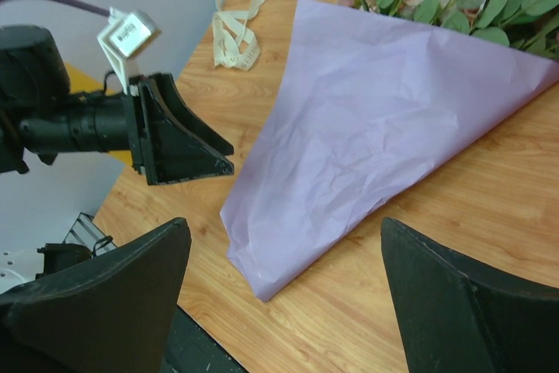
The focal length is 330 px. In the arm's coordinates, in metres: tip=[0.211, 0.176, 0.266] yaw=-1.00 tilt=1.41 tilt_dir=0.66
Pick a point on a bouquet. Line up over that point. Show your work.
Bouquet: at (557, 29)
Where the gripper would land: (406, 305)
Gap right in the picture ≈ 0.199 m
Gap up in the picture ≈ 0.231 m
Picture right, in the arm's axes = (cos(yaw), sin(yaw)) = (cos(-1.00), sin(-1.00)) = (0.540, -0.841)
Picture up, in the arm's axes = (-sin(yaw), cos(yaw)) = (0.841, 0.540)
Move = gap right · picture right + gap up · picture up = 0.199 · (0.540, -0.841) + 0.231 · (0.841, 0.540) = (0.302, -0.043) m
Goal = tip + move = (0.211, 0.176) + (0.302, -0.043) = (0.513, 0.133) m
Length of the move = √(0.302² + (-0.043)²) = 0.305 m
Lined up before moving (within 0.02 m)? 0.305 ≥ 0.02, so no
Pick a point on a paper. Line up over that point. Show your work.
Paper: at (399, 87)
Where the gripper would land: (406, 305)
Gap right in the picture ≈ 0.048 m (measured parallel to the ground, though from here the point appears left of the landing spot)
Gap up in the picture ≈ 0.207 m
Picture right, in the arm's axes = (cos(yaw), sin(yaw)) = (cos(-1.00), sin(-1.00)) = (0.540, -0.841)
Picture up, in the arm's axes = (-sin(yaw), cos(yaw)) = (0.841, 0.540)
Move = gap right · picture right + gap up · picture up = 0.048 · (0.540, -0.841) + 0.207 · (0.841, 0.540) = (0.200, 0.071) m
Goal = tip + move = (0.211, 0.176) + (0.200, 0.071) = (0.411, 0.247) m
Length of the move = √(0.200² + 0.071²) = 0.212 m
Lined up before moving (within 0.02 m)? 0.212 ≥ 0.02, so no
